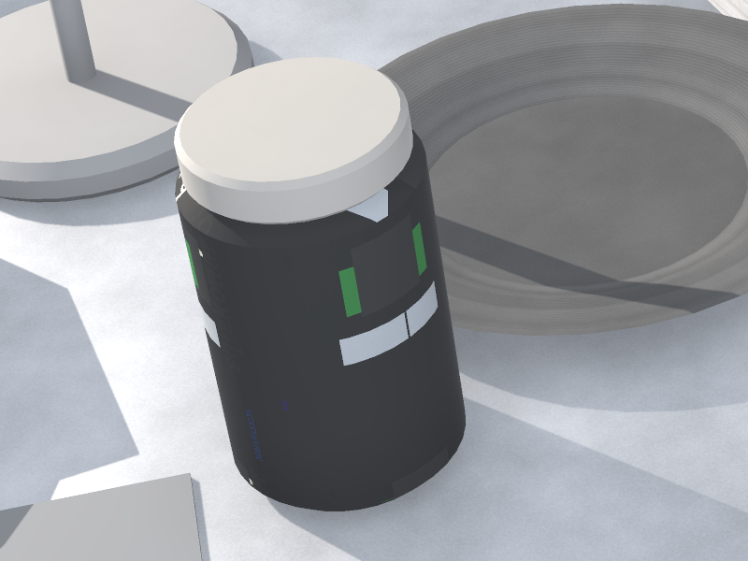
> Tell me the distance from the camera to the surface at (136,158). Answer in a sentence.
I'd say 0.980 meters.
> Tell me the distance from the camera to the plate at (585,165). Answer in a sentence.
I'd say 0.954 meters.
> Tell me the distance from the camera to the surface at (310,476). Answer in a sentence.
I'd say 0.812 meters.
> Tell me the distance from the camera to the jar at (321,282). Answer in a sentence.
I'd say 0.767 meters.
> Tell me the distance from the camera to the surface at (414,125). Answer in a sentence.
I'd say 0.980 meters.
> Tell me the distance from the camera to the surface at (426,409). Answer in a sentence.
I'd say 0.811 meters.
